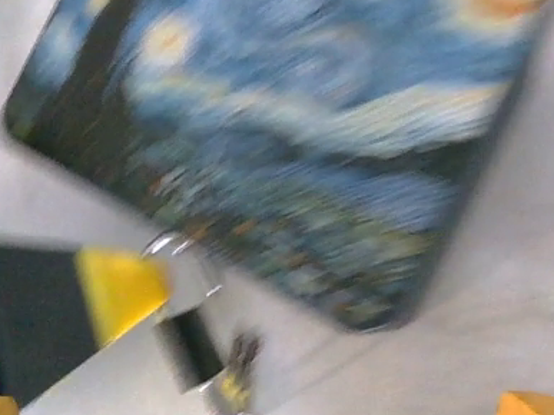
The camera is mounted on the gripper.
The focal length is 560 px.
Operator: Of the painted tin at [282, 99] and the padlock at [179, 349], which has the smaller depth?
Robot: The painted tin is closer.
Operator: Guess how far the key at [229, 397] is from the lens. In m, please.
Robot: 0.240 m, roughly.
Operator: Quick check: how far is the spot at pixel [298, 368] from the painted tin at [282, 99]? In m, please.
Robot: Estimated: 0.116 m.
